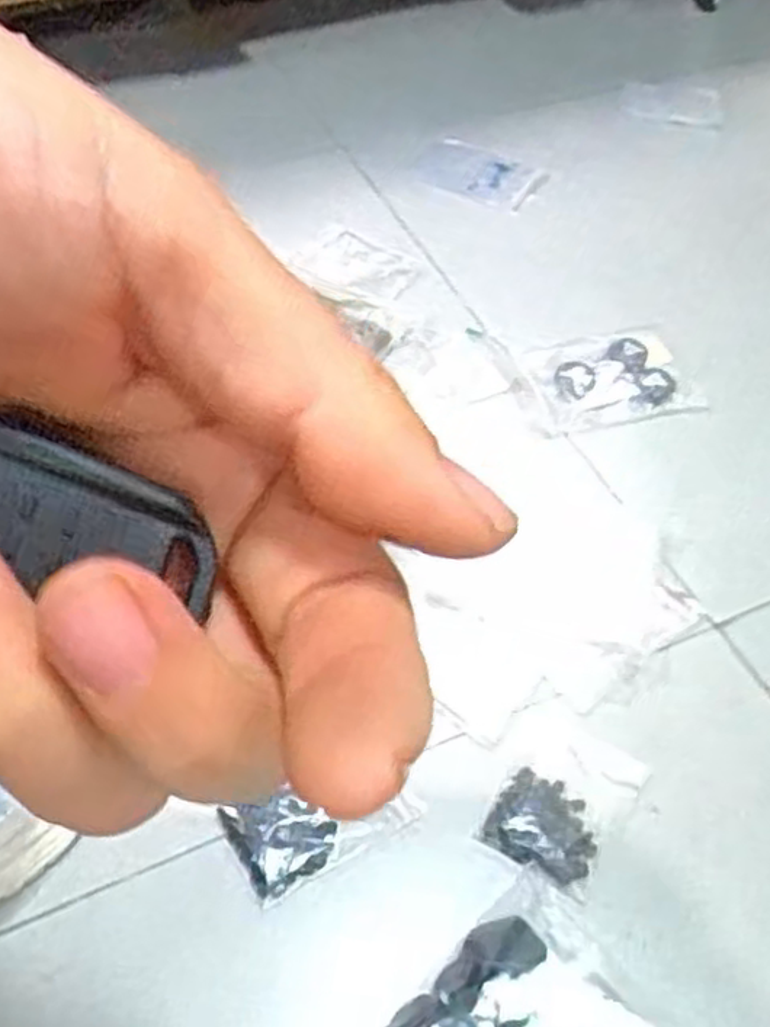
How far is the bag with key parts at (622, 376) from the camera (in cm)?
74.0
